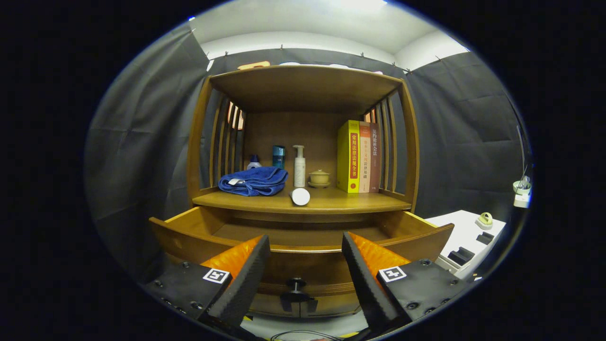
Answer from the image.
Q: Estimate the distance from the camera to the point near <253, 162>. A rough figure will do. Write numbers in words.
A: Sixty-three centimetres.
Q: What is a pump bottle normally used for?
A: It is used to dispense liquids such as soap or lotion by pressing the top.
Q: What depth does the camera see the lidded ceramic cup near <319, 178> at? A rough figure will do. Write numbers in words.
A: Fifty-nine centimetres.
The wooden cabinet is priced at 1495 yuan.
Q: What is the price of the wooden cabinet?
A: 1495 yuan
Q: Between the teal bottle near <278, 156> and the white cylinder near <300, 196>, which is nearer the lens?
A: The white cylinder.
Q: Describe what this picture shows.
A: A gripper with two orange and black fingers faces a wooden cabinet with an open drawer and a shelf holding a cloth, bottles, a small pot and books.
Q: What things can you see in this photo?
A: There is a wooden cabinet with an open drawer, a blue cloth, a pump bottle, a small lidded pot, some thick books, dark curtains and two gripper fingers.
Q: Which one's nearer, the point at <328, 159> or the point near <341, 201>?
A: The point near <341, 201>.
